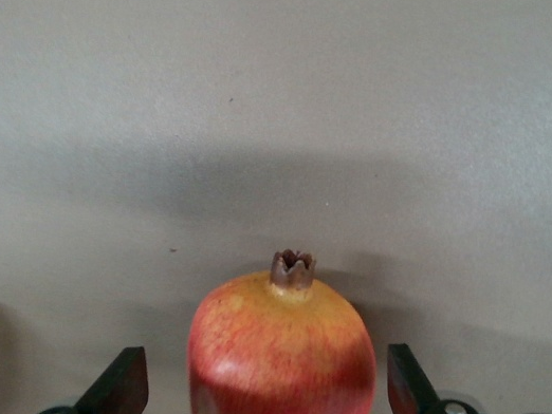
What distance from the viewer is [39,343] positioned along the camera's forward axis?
0.782 ft

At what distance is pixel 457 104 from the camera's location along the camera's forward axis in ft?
0.560

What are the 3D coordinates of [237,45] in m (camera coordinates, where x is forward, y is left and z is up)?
(0.194, 0.018, 0.077)

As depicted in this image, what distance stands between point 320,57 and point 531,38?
0.286 ft

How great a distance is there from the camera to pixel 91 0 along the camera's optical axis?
21.3cm

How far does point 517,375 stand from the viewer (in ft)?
0.566

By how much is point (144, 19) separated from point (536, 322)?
0.231m

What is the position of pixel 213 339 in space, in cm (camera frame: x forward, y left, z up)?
(14.2, 2.2, -4.6)

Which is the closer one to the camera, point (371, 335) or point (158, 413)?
point (371, 335)

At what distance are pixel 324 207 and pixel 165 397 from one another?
0.133 metres

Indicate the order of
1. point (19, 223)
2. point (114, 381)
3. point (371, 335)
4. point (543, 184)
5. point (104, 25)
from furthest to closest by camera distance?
1. point (19, 223)
2. point (104, 25)
3. point (371, 335)
4. point (543, 184)
5. point (114, 381)

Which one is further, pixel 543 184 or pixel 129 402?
pixel 543 184

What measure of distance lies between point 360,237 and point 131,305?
12.6 centimetres

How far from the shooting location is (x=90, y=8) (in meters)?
0.214

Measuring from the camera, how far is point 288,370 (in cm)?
13.2

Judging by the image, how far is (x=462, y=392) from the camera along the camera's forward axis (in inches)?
7.05

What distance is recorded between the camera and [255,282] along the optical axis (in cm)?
15.6

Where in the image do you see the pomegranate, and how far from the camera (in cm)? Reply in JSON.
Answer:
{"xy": [280, 373], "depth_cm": 13.1}
